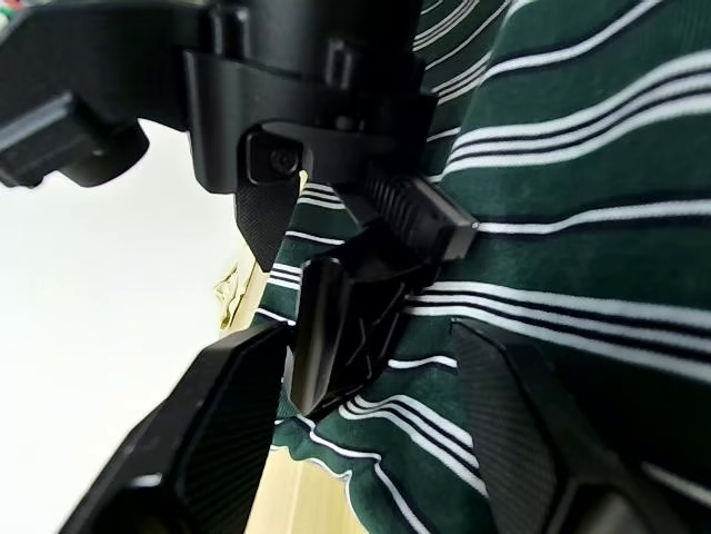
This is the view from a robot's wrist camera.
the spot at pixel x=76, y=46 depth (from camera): 9 centimeters
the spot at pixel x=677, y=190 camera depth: 7 centimeters
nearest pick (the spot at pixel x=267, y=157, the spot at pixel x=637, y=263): the spot at pixel x=637, y=263
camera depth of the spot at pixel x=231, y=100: 10 centimeters
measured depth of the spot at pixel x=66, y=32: 9 centimeters
